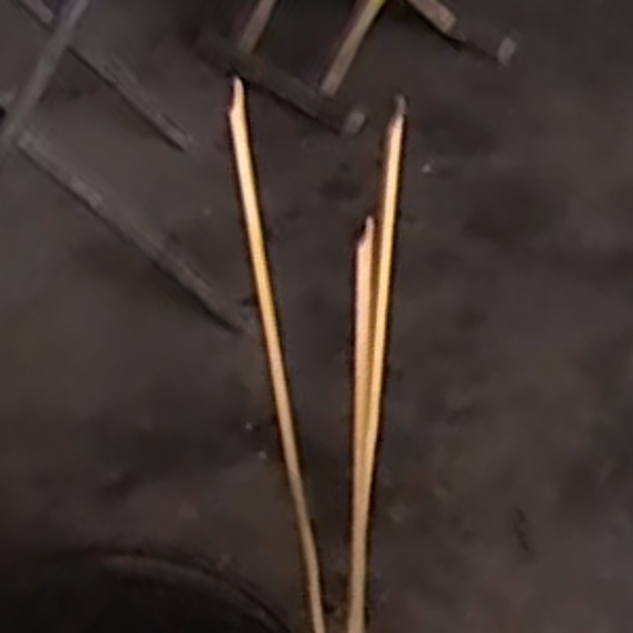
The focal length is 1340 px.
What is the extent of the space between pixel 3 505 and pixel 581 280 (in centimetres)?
52.6

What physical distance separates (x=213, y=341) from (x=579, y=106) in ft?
1.695

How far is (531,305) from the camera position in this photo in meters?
1.152

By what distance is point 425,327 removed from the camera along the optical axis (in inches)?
44.96

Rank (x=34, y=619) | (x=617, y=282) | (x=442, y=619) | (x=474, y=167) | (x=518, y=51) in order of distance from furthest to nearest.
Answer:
(x=518, y=51)
(x=474, y=167)
(x=617, y=282)
(x=442, y=619)
(x=34, y=619)

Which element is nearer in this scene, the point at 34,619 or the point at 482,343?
the point at 34,619

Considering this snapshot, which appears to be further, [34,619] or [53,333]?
[53,333]

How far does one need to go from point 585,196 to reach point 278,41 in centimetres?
54.9

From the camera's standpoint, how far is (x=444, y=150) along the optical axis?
1377 millimetres

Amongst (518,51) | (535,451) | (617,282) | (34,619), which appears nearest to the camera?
(34,619)

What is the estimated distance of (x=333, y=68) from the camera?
1478 mm

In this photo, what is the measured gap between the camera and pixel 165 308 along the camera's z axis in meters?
1.182

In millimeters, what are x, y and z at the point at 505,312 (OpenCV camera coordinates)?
(162, -4, 1154)

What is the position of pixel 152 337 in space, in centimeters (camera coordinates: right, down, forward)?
(-14.5, 1.8, 118.4)

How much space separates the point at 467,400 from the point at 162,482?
0.259 metres

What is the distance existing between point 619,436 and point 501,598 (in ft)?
0.600

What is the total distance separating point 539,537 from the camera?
39.27 inches

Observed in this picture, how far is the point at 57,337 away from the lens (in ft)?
3.782

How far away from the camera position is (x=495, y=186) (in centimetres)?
134.1

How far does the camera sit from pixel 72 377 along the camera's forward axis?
116.0 cm

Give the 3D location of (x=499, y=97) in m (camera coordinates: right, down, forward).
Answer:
(0.202, -0.241, 1.465)

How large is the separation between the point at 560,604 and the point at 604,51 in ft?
2.624

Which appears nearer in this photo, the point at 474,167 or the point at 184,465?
the point at 184,465
